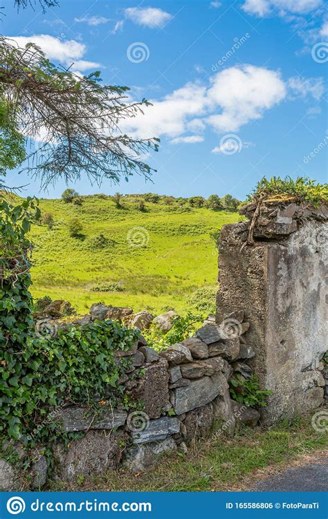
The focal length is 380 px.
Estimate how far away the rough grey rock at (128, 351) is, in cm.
408.4
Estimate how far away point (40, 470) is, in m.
3.46
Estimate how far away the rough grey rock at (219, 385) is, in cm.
485.9
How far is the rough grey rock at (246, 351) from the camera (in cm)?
523.0
